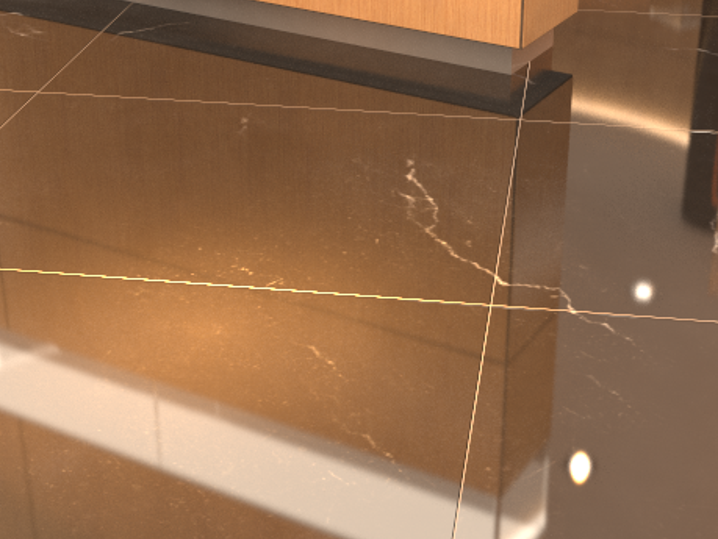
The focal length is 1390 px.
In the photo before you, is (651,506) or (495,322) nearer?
(651,506)

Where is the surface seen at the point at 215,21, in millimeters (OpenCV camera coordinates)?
(-459, -794, 4402)

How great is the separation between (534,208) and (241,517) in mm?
1252

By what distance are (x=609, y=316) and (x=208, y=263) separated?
2.77 feet

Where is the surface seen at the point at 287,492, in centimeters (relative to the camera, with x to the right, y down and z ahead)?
(-11, 36, 225)

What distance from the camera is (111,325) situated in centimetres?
272

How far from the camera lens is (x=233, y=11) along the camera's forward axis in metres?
4.38

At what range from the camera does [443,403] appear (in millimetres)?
2472

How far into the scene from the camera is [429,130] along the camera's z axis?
11.8 ft

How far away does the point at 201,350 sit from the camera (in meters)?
2.64

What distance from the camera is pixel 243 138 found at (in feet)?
11.6

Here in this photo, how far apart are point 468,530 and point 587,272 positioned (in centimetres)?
89

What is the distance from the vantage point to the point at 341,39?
4211mm

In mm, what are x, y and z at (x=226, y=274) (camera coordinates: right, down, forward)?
(-276, 9, 2905)

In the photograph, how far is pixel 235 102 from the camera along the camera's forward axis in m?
3.77

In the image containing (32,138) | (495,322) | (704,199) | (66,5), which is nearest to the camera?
(495,322)

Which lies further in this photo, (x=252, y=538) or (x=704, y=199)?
(x=704, y=199)

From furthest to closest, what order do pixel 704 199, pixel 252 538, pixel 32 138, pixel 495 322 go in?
pixel 32 138 > pixel 704 199 > pixel 495 322 > pixel 252 538

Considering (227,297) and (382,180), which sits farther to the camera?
(382,180)

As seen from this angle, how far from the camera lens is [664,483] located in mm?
2264

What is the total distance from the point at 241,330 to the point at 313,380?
9.1 inches

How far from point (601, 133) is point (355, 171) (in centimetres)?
68

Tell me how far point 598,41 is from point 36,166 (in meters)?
1.78
